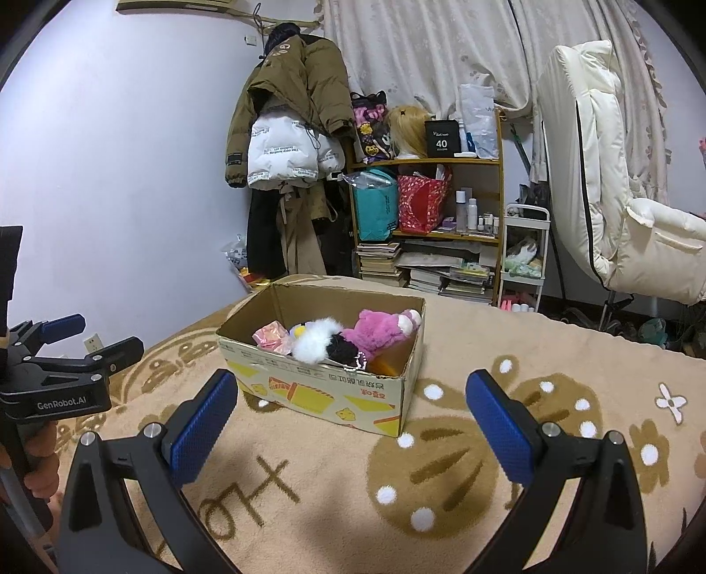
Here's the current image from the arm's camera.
Prompt: Along the viewing direction, how far away is the surface at x=364, y=178 (centimetres)?
Response: About 113.1 cm.

Prompt: Could you estimate how far the open cardboard box located at x=318, y=391 is from the camera (centimetres)?
Response: About 28.7 cm from the camera.

Prompt: Would you say the pink plush located at x=380, y=331 sits under 15 cm away from the camera? Yes or no?
Response: no

